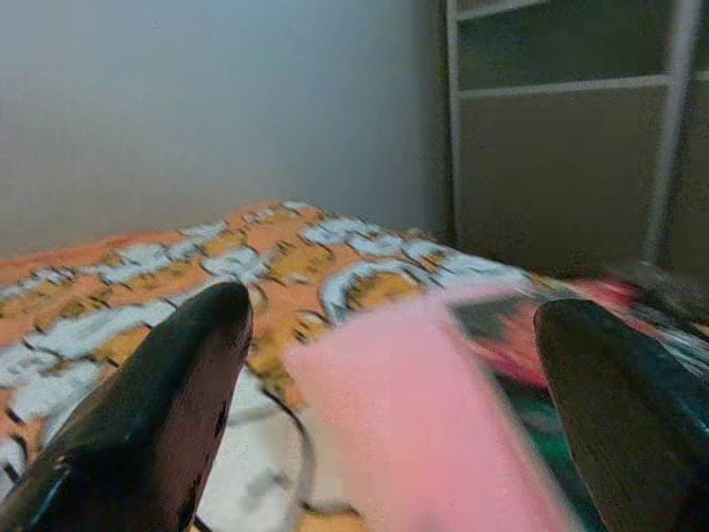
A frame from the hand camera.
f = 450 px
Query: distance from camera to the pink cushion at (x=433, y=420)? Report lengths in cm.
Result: 24.4 cm or so.
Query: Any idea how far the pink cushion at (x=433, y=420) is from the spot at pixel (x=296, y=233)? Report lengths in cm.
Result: Roughly 68.8 cm.
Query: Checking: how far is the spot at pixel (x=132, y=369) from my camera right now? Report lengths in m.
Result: The camera is 0.066 m from the spot at pixel (x=132, y=369).
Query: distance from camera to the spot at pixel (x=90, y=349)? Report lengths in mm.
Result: It's 590 mm away.
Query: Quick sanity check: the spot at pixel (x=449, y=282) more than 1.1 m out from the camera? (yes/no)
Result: no
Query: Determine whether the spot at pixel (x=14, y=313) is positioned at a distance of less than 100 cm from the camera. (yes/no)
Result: yes
